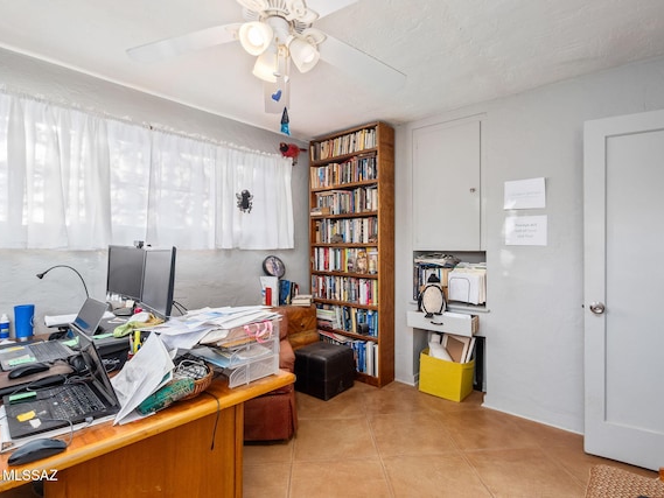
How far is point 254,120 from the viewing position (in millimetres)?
3189

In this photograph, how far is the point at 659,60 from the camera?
2.11 meters

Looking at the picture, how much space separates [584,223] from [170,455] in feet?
8.61

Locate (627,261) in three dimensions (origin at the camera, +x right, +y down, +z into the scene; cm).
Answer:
(179, 8, 210)

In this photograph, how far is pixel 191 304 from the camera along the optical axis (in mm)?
2866

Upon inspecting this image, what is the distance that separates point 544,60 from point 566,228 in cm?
112

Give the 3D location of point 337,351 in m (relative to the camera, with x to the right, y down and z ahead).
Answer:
(0.05, 0.91, 3.04)

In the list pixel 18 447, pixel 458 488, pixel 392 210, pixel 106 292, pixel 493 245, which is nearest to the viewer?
pixel 18 447

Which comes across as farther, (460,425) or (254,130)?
(254,130)

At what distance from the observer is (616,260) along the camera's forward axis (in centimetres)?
213

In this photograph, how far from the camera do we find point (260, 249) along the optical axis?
130 inches

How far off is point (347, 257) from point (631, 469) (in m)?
2.47

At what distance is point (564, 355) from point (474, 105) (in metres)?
2.02

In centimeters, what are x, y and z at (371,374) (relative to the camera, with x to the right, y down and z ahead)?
(37, 119, 325)

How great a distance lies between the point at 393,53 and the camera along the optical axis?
6.68 feet

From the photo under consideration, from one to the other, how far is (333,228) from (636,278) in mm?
2391

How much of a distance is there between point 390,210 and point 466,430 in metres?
1.90

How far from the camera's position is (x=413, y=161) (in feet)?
10.5

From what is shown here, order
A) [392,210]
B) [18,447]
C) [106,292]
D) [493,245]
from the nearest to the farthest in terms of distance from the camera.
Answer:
[18,447], [106,292], [493,245], [392,210]

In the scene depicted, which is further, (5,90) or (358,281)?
(358,281)

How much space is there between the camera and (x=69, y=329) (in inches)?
78.7

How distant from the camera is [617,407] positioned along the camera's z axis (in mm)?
2125

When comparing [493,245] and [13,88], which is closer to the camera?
[13,88]
